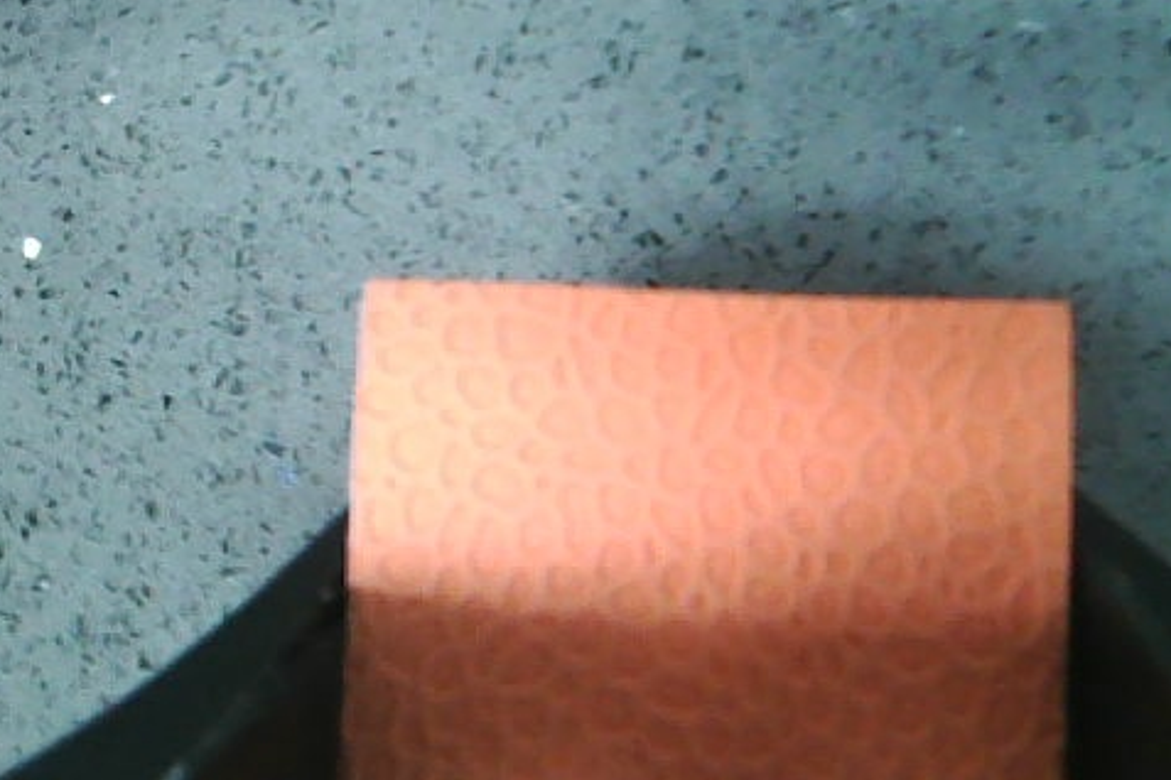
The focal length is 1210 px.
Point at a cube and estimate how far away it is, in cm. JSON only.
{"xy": [703, 543], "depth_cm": 8.9}
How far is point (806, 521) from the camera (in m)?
0.089
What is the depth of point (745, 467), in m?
0.090
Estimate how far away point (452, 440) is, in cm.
9.3
